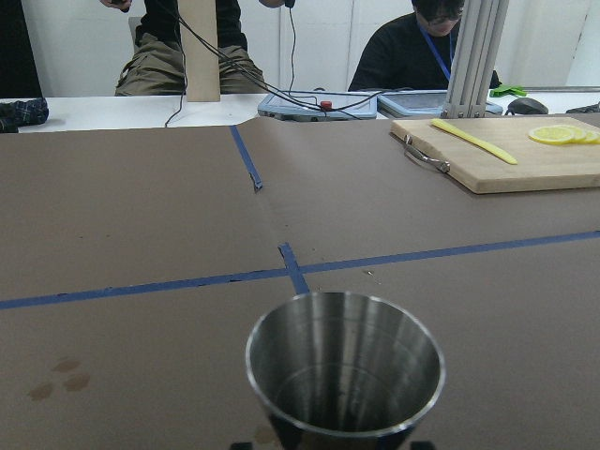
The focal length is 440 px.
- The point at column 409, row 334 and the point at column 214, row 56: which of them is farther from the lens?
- The point at column 214, row 56 is deeper.
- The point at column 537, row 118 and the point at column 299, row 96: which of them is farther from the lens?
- The point at column 299, row 96 is deeper.
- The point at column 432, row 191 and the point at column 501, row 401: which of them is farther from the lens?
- The point at column 432, row 191 is deeper.
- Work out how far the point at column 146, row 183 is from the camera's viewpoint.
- 48.0 cm from the camera.
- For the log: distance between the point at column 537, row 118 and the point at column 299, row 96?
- Somewhere around 65.3 cm.
